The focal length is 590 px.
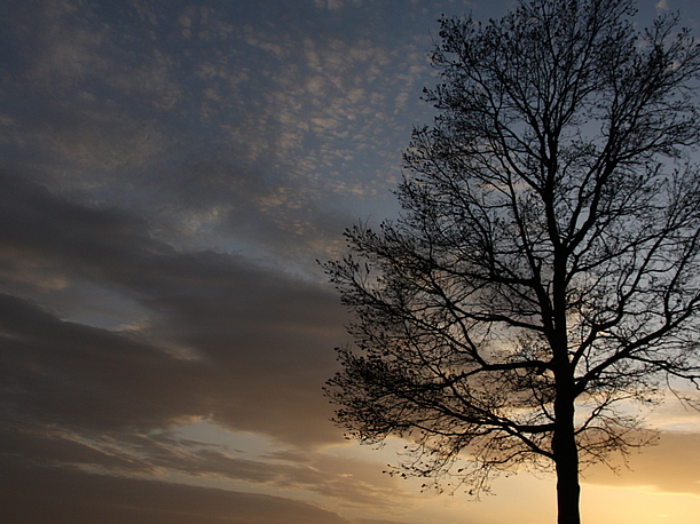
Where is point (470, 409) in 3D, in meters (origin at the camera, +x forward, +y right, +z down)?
(12.86, 2.65, 3.23)

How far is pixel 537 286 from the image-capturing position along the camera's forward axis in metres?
13.4

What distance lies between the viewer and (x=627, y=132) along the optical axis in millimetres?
13869

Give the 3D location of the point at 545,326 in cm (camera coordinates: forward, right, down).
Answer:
(1331, 444, 147)

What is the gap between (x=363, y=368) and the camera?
42.1 feet

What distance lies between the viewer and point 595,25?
14.5 metres

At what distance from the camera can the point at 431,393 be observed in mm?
12799

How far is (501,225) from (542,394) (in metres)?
3.90

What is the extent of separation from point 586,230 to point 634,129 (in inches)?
105

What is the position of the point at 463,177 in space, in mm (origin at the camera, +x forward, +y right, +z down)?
(14350, 2751, -2022)

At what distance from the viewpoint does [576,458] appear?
12589 mm

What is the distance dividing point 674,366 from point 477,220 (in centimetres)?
533

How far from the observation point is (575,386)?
12803mm

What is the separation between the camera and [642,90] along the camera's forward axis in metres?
14.0

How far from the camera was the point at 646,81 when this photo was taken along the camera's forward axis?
14.0 metres

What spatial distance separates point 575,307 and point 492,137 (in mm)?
4609
